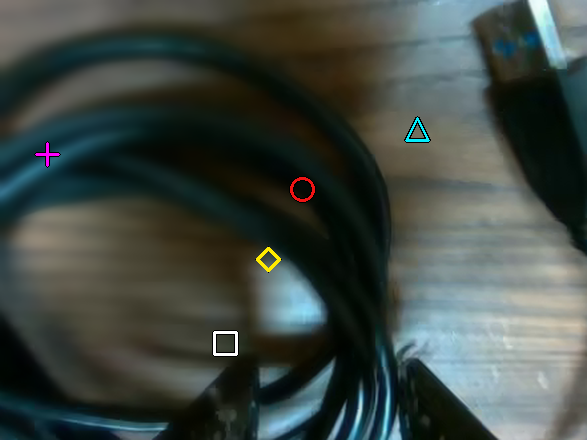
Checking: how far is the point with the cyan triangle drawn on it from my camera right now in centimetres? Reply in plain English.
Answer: It's 8.4 centimetres away.
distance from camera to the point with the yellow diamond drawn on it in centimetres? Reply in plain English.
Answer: The camera is 9.8 centimetres from the point with the yellow diamond drawn on it.
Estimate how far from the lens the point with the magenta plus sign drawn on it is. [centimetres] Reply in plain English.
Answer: Its depth is about 8.7 centimetres.
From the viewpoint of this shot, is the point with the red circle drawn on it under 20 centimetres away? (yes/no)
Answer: yes
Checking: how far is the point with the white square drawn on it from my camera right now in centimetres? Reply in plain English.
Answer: The point with the white square drawn on it sits about 10.8 centimetres away.
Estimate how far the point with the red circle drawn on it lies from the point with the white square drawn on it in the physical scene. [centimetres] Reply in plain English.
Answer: Close to 4.6 centimetres.
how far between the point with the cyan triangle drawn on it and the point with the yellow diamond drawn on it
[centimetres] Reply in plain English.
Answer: 4.3 centimetres or so.
